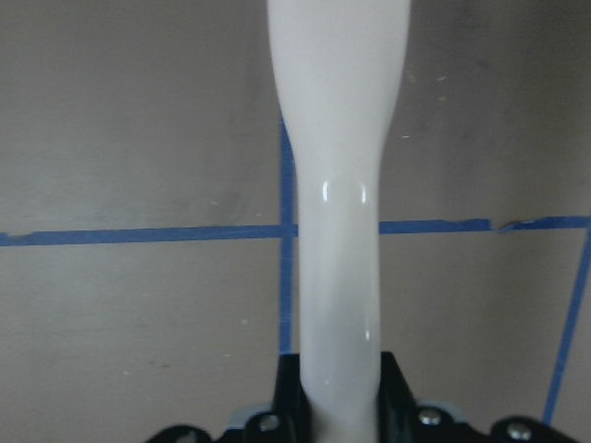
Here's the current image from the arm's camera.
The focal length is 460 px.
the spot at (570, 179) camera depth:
33.7 centimeters
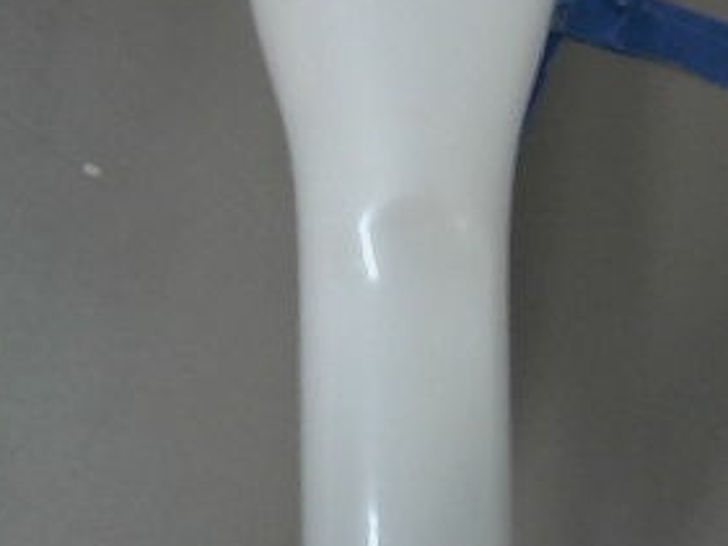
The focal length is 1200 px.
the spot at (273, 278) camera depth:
20.0 centimeters
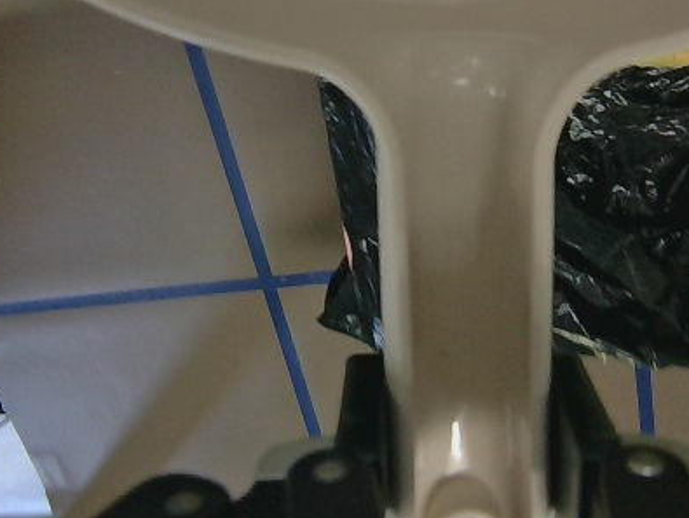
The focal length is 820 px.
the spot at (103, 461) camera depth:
70.5 centimeters
